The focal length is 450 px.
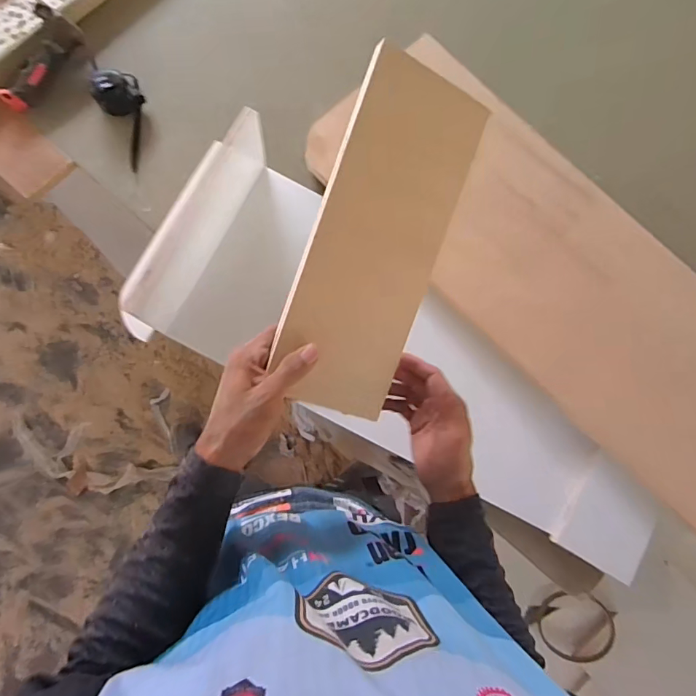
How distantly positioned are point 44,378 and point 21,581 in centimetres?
57.2

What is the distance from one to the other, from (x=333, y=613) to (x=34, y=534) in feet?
4.38

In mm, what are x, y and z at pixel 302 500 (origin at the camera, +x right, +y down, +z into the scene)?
(-59, 196, 574)

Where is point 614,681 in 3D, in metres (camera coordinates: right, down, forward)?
(0.590, 0.738, 0.980)

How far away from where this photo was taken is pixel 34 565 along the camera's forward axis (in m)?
1.27

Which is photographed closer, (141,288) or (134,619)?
(134,619)

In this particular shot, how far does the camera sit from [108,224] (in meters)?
1.33

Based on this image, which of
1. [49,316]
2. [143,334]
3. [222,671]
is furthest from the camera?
[49,316]

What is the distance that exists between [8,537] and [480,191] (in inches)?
58.92

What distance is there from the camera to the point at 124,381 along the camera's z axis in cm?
136.2

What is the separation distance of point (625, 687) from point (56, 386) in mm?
1648

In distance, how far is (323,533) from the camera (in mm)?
468

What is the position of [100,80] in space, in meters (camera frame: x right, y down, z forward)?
(-0.368, -0.397, 0.673)

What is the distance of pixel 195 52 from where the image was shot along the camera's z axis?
30.06 inches

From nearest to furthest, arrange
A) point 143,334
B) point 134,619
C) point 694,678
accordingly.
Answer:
point 134,619 → point 143,334 → point 694,678

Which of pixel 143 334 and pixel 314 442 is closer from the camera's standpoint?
pixel 143 334

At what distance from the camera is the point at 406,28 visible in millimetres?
903

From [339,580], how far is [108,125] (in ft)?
2.39

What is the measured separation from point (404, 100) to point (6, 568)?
1511 millimetres

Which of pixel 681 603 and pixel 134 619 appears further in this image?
pixel 681 603

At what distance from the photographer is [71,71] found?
2.265 ft

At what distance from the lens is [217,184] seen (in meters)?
0.59

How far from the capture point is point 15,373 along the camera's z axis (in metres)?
1.33
